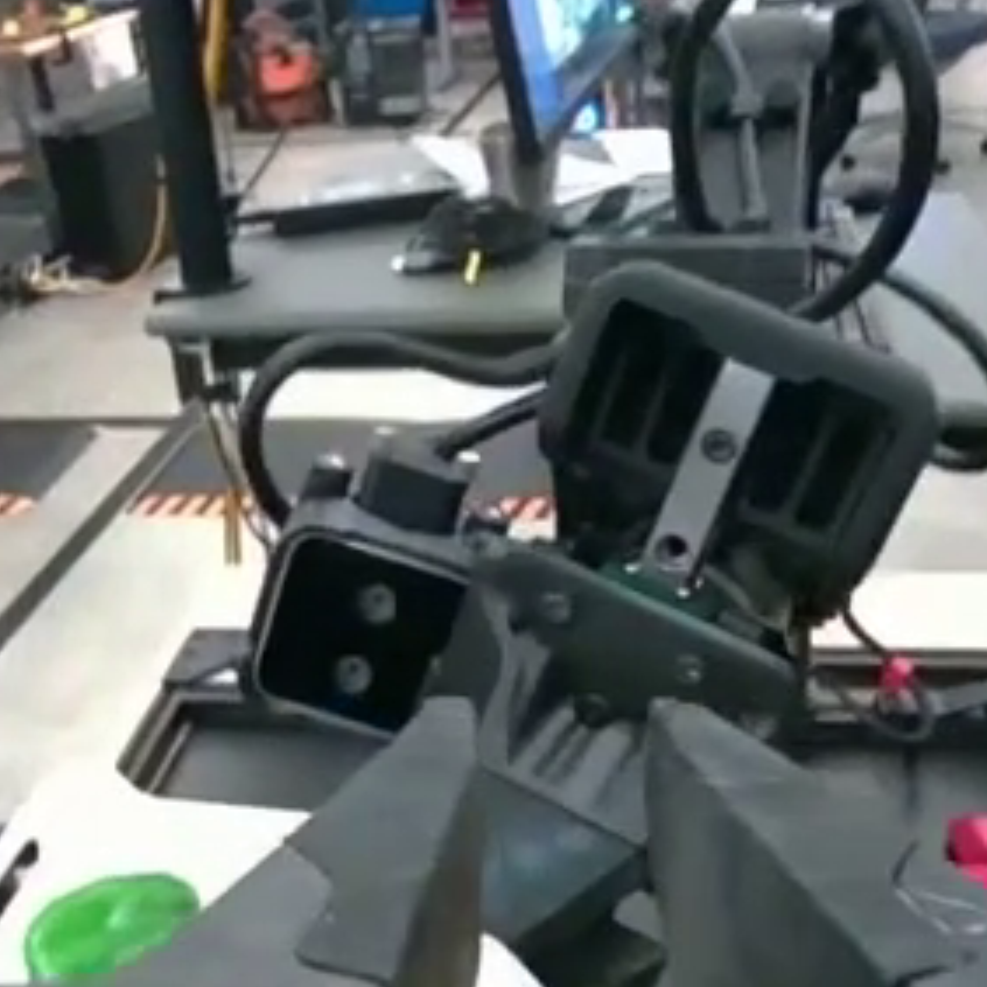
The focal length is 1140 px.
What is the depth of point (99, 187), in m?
4.494
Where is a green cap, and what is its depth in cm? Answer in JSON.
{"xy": [120, 911], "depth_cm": 50.4}
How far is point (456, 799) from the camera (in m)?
0.084
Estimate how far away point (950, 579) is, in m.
0.784
